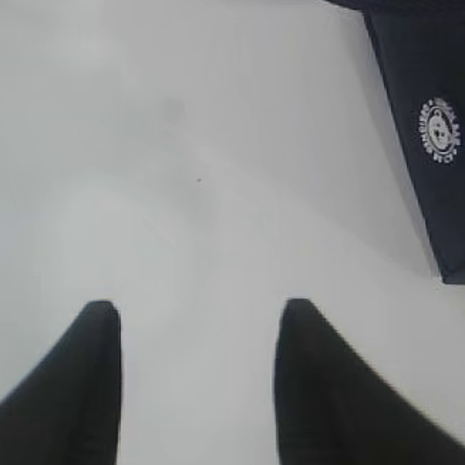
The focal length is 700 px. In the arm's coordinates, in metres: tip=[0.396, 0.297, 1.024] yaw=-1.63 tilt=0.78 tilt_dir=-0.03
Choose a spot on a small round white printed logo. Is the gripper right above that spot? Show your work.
Small round white printed logo: pixel (437, 124)
Spot straight below the gripper: (203, 433)
Error right in the image ≈ 0.121 m
Error up in the image ≈ 0.146 m
Image right, in the arm's axes = (cos(yaw), sin(yaw)) = (cos(-1.63), sin(-1.63)) = (-0.059, -0.998)
Image up, in the arm's axes = (-sin(yaw), cos(yaw)) = (0.998, -0.059)
Move = error right * image right + error up * image up = 0.121 * (-0.059, -0.998) + 0.146 * (0.998, -0.059) = (0.139, -0.129) m
Target = tip + move = (0.396, 0.297) + (0.139, -0.129) = (0.535, 0.168) m
Length of the move = sqrt(0.139^2 + (-0.129)^2) = 0.190 m
Lined up (within 0.02 m)? 0.190 >= 0.02, so no
